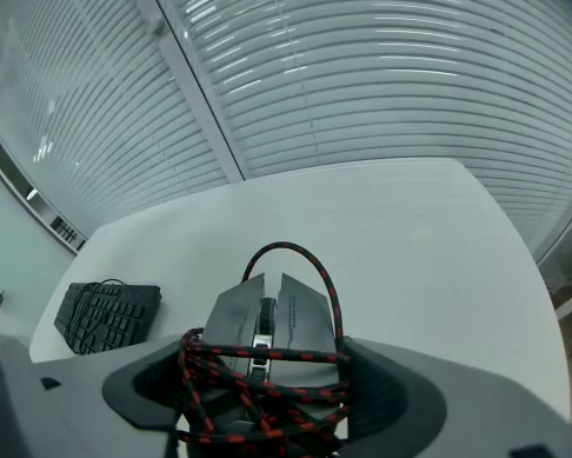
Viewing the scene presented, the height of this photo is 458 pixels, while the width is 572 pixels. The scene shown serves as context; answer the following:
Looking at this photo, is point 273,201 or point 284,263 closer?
point 284,263

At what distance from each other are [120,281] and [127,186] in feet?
1.06

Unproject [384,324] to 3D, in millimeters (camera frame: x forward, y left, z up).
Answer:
(130, -85, -78)

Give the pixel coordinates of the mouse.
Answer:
(266,323)

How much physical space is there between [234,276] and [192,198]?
0.26 metres

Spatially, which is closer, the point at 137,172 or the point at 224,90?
the point at 224,90

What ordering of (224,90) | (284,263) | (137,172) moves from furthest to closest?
(137,172) > (224,90) > (284,263)

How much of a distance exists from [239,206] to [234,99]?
0.626 ft

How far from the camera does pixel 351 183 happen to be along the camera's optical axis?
27.1cm

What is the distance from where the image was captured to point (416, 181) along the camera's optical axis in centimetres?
24.2

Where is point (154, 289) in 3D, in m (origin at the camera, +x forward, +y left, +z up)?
(0.178, 0.164, -0.073)

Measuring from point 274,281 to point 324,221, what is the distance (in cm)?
9.9

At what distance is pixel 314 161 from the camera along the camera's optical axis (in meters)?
0.34

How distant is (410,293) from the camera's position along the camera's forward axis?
0.464ft

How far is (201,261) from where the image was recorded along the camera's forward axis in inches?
8.92

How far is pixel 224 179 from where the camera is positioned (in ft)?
1.26

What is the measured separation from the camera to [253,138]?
0.32m

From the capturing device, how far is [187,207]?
0.35 metres
